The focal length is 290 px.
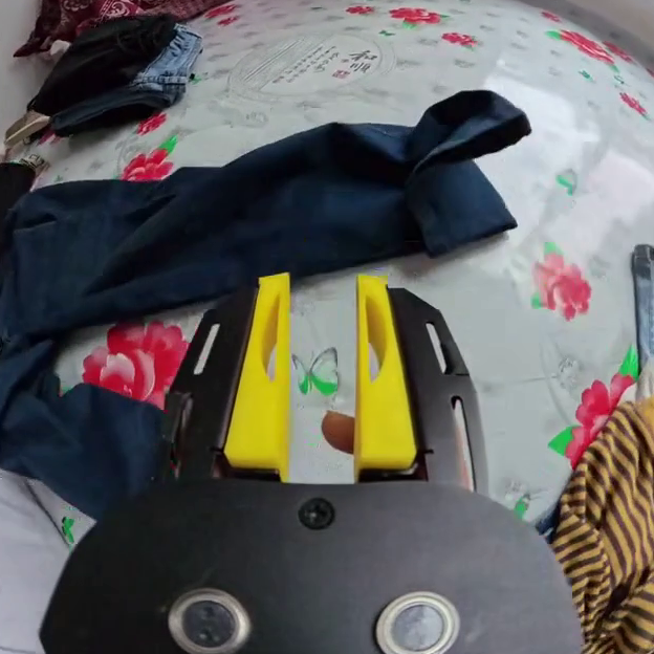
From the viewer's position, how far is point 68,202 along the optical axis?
38.3 cm

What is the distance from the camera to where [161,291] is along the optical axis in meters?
0.30

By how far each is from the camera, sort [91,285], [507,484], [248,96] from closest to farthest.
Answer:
[507,484] → [91,285] → [248,96]

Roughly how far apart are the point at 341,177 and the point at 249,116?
0.25 m

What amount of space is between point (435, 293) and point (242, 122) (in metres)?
0.42

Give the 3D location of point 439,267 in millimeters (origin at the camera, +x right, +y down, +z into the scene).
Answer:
(121, -60, 297)

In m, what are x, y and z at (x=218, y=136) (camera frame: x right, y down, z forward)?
(-0.181, -0.316, 0.403)

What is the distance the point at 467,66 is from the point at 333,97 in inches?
11.56

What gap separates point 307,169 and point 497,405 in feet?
1.09

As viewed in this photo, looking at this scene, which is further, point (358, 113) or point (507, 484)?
point (358, 113)

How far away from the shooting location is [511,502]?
0.23m

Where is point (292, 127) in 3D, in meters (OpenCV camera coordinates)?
(-0.050, -0.308, 0.384)

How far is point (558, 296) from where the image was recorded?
27.2cm

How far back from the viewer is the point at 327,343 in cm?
29.2

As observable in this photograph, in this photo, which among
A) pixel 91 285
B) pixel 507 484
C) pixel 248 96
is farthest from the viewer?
pixel 248 96

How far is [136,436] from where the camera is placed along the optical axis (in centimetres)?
25.5

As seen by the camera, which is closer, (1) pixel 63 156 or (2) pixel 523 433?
(2) pixel 523 433

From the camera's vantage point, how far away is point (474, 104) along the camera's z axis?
0.23m

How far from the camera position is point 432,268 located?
298 millimetres

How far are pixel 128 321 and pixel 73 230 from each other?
0.24 m

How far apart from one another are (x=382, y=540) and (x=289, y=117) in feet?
1.69

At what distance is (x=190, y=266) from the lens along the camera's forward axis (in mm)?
314

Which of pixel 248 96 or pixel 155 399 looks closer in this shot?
pixel 155 399
